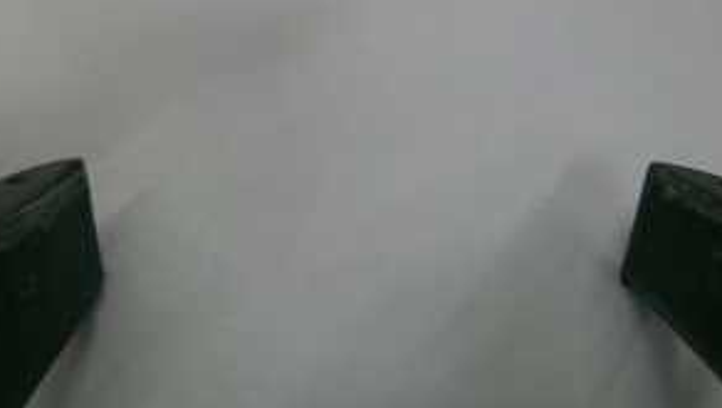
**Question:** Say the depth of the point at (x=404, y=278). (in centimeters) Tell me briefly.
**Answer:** The range from the camera to the point at (x=404, y=278) is 9.4 centimeters.

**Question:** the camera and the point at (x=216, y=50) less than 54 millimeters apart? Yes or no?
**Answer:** No.

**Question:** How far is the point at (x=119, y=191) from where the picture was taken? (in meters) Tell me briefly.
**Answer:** The distance between the lens and the point at (x=119, y=191) is 0.096 meters.

